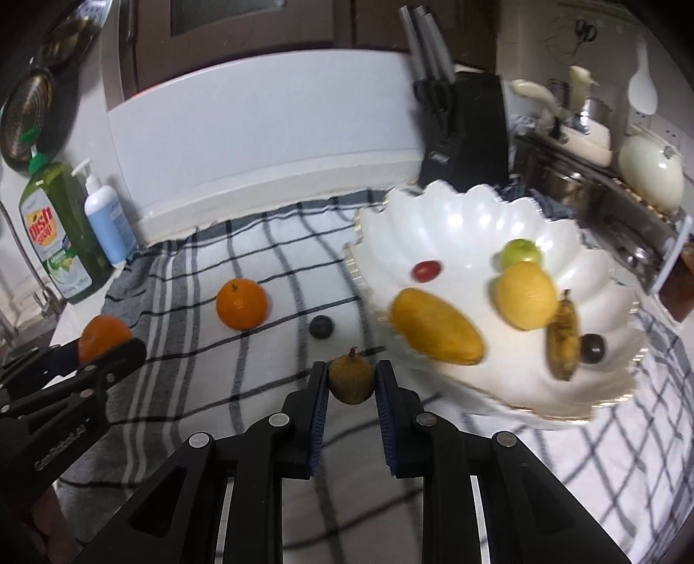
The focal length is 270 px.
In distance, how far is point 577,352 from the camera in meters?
0.15

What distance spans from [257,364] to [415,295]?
0.436ft

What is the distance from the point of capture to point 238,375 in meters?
0.19

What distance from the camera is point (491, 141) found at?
1.078 ft

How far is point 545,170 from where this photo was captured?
359 mm

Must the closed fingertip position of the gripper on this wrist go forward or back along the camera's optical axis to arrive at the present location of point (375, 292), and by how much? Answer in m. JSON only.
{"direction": "forward", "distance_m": 0.058}

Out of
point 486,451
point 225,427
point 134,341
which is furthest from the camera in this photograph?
point 225,427

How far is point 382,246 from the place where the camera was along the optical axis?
0.24 metres

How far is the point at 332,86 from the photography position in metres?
0.32

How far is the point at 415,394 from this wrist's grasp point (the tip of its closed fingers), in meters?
0.04

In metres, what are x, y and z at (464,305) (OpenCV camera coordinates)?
(0.105, 0.006, 0.232)

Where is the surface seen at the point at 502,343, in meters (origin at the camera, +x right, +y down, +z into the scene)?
(0.128, 0.038, 0.199)

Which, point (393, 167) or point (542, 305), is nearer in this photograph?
point (542, 305)

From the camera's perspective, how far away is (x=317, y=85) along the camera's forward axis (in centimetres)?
30.8

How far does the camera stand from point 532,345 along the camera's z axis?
0.633 ft

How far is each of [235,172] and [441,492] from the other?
17.68 inches

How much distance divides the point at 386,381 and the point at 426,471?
42mm

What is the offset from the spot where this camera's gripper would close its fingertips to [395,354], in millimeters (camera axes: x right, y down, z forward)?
(33, 7, 74)

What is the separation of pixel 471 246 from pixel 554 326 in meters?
0.14

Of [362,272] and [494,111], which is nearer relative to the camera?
[362,272]

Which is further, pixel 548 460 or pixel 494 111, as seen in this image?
pixel 494 111

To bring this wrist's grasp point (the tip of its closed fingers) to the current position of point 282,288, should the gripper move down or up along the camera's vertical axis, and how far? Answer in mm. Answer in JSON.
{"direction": "up", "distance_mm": 46}

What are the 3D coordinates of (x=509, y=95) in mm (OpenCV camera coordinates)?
(308, -397, 339)

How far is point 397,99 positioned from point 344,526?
536 millimetres

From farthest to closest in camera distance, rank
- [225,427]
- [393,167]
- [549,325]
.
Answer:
[393,167], [549,325], [225,427]

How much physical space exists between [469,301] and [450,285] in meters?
0.03

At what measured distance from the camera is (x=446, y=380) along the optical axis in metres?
0.12
